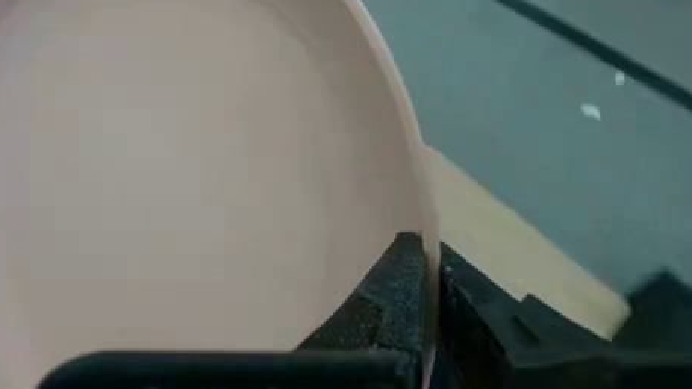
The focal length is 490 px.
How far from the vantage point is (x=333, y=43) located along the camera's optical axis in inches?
4.58

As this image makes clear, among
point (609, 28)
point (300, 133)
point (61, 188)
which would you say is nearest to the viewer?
point (300, 133)

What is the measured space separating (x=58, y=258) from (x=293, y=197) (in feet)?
0.26

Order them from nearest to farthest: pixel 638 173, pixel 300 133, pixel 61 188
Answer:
pixel 300 133, pixel 61 188, pixel 638 173

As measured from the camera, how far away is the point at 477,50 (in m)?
0.57

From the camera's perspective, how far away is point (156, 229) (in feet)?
0.47

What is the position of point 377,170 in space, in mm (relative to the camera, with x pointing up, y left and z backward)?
(6, -8, -117)

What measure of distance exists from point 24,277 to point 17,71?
63mm

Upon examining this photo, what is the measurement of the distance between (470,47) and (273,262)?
0.52 meters

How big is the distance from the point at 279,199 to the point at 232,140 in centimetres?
2.1

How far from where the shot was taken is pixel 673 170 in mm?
472

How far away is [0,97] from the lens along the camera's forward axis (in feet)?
0.50

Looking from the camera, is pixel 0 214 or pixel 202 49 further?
pixel 0 214

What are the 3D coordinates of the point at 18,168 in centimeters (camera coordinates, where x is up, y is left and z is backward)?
(0.8, 10.1, -15.5)

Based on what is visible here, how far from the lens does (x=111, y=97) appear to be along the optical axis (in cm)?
14.2

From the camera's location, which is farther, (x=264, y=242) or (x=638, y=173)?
(x=638, y=173)

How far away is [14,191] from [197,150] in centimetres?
6.6

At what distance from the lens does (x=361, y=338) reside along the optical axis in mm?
62

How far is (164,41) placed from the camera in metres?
0.14

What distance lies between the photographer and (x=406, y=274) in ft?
0.27

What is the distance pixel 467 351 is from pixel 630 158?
0.49 metres

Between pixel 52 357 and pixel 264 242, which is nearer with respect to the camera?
pixel 264 242

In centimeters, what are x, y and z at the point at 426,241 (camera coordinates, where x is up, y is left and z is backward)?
(-0.9, -1.6, -9.8)
